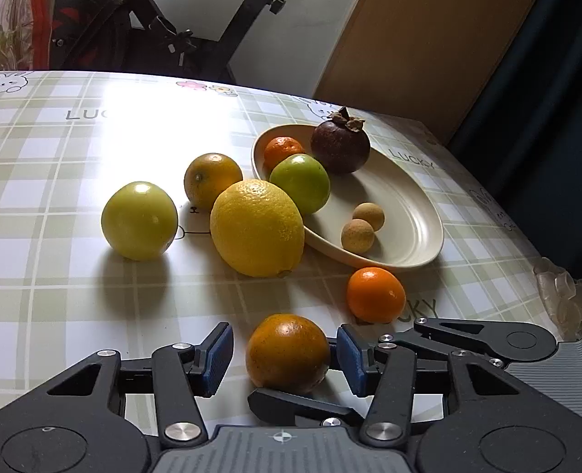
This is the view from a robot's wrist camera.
The bright tangerine seen at (375,294) sits 8.4 inches from the camera.
The extra depth of the exercise bike seen at (161,23) over the lemon seen at (256,226) is 19.7 inches.
Out of the mangosteen seen at (339,145) and the green fruit seen at (301,183), closest to the camera is the green fruit.
The yellow-green fruit seen at (139,220) lies at roughly 6.9 inches from the camera.
From the camera's viewpoint, the farther of the dark orange seen at (285,348) and the cream plate seen at (409,215) is the cream plate.
In this image, the depth of the surface at (440,247) is roughly 11.2 inches.
The distance from the camera to the surface at (392,13) is 21.2 inches.
